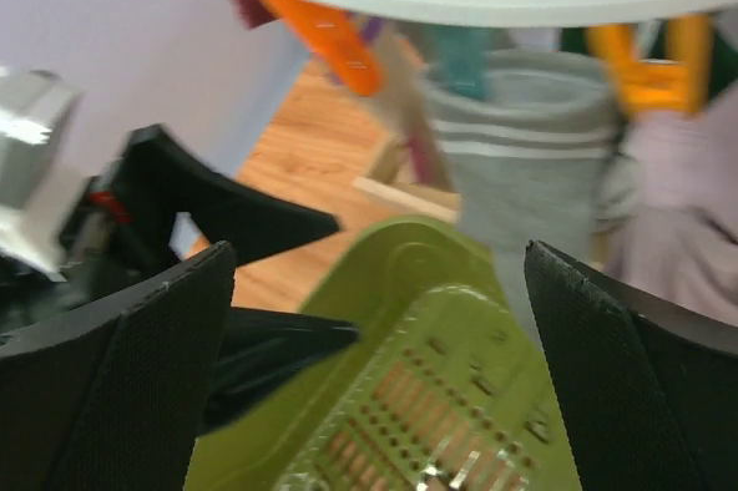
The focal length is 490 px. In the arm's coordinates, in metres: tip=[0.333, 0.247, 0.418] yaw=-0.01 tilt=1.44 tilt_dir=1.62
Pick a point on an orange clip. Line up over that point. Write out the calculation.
Orange clip: pixel (323, 26)
Spot straight below the gripper: (557, 413)
Offset right in the picture ≈ -0.008 m
Offset up in the picture ≈ 0.075 m
Picture right, in the arm's axes = (cos(yaw), sin(yaw)) = (cos(-0.01), sin(-0.01)) = (1.000, -0.010)
Picture up, in the arm's axes = (-sin(yaw), cos(yaw)) = (0.010, 1.000)
Move = offset right · picture right + offset up · picture up = -0.008 · (1.000, -0.010) + 0.075 · (0.010, 1.000) = (-0.007, 0.075) m
New position = tip + move = (0.333, 0.247) + (-0.007, 0.075) = (0.326, 0.322) m
Length of the move = √((-0.007)² + 0.075²) = 0.075 m
Lined up before the move (within 0.02 m)? 0.075 ≥ 0.02, so no
